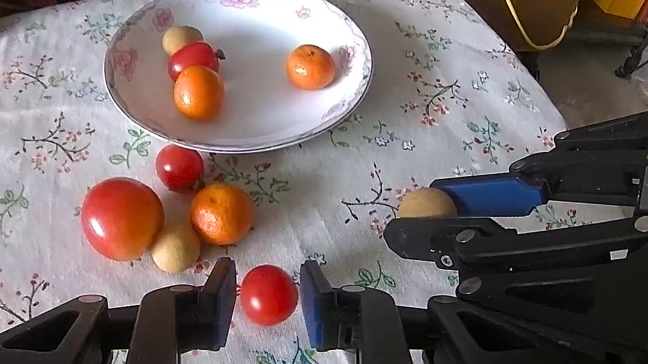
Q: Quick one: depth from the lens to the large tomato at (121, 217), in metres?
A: 0.19 metres
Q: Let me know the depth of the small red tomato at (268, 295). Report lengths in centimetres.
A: 18 centimetres
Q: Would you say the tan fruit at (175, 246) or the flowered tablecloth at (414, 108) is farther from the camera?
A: the flowered tablecloth
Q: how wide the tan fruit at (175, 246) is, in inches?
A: 1 inch
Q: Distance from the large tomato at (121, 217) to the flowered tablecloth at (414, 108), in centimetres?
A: 22 centimetres
